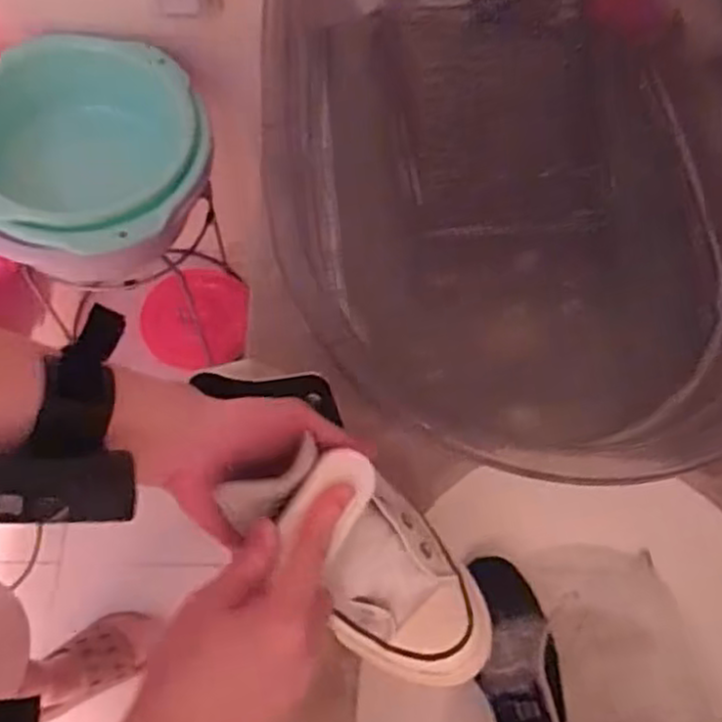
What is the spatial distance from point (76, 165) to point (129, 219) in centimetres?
19.1

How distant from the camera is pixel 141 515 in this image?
125.7 cm

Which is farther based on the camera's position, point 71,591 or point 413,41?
point 71,591

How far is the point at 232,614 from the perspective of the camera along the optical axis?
14.65 inches

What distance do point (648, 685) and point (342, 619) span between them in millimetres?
329

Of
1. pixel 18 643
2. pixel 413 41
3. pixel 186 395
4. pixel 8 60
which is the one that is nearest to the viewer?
pixel 186 395

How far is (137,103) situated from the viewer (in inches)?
41.83

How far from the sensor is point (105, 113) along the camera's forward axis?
106.0cm

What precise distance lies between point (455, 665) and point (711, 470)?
263mm

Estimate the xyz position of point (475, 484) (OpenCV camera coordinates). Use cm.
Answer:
(9.8, 10.6, 63.2)

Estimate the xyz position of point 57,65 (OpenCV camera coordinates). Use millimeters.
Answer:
(-423, -412, 1035)

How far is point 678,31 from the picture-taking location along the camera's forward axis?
2.563 feet

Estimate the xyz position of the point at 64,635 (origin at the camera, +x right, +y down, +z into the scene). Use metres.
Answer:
(-0.492, 0.455, 1.221)

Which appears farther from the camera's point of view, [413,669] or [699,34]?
[699,34]

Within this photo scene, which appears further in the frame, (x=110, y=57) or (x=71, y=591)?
(x=71, y=591)

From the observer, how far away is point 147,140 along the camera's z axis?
1.069 meters

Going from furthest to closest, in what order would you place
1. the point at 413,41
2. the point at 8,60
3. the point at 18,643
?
the point at 8,60
the point at 413,41
the point at 18,643

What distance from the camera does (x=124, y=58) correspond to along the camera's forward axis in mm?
1050

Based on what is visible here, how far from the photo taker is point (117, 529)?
4.134 ft

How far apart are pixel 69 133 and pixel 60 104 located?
4.1 cm

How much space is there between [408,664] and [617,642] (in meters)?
0.282

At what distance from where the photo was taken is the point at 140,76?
1.053 m

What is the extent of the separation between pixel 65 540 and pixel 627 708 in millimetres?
945
